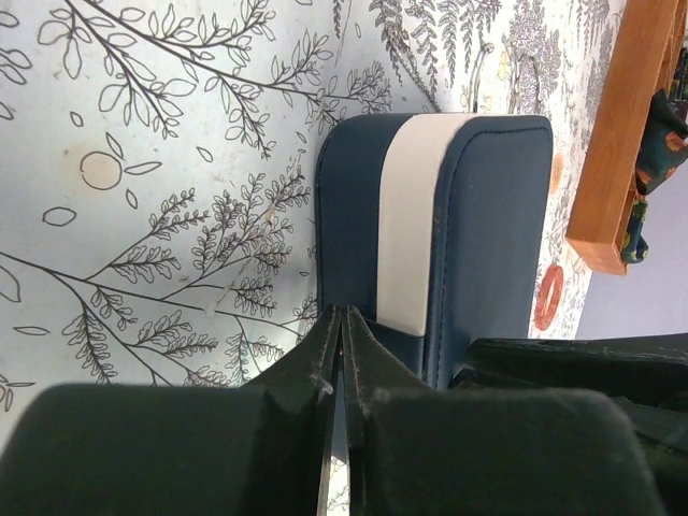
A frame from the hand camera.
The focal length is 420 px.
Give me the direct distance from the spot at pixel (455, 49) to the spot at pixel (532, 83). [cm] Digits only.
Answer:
12.4
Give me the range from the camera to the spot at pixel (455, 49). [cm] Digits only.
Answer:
20.7
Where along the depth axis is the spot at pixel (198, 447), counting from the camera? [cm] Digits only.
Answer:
3.1
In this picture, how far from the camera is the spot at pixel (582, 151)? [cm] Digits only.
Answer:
45.9
